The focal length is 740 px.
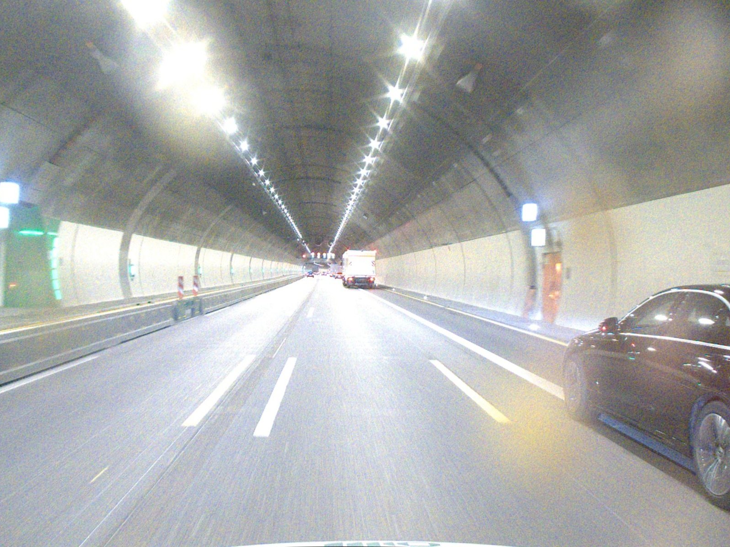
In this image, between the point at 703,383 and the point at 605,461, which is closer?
the point at 703,383

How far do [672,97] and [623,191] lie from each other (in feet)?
13.8

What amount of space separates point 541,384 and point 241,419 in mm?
4830

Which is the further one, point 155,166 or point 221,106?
point 155,166

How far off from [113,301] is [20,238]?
24.7 ft

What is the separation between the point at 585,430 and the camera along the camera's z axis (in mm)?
7481

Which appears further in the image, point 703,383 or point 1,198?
point 1,198

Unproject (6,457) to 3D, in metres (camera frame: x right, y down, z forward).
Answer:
(-2.92, 1.44, 5.94)

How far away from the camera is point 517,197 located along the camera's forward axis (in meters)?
25.1

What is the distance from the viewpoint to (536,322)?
924 inches

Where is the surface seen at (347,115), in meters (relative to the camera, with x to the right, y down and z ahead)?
(-0.73, -6.39, 31.22)

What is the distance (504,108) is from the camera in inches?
800

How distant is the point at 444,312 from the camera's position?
29.1m

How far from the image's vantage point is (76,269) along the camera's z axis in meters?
28.0

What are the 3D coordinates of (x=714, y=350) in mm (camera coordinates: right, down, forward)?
(2545, 538, 5456)

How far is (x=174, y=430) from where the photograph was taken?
7.03 meters

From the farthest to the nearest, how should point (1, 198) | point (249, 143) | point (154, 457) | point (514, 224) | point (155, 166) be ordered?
point (249, 143) → point (155, 166) → point (514, 224) → point (1, 198) → point (154, 457)

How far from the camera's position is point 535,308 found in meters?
25.1

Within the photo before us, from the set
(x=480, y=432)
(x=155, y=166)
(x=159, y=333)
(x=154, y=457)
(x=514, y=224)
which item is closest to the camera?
(x=154, y=457)

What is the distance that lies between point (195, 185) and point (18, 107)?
71.3 feet

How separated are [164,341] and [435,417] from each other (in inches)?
375

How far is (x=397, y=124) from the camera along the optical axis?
95.2 ft

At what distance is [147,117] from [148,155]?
14.3ft
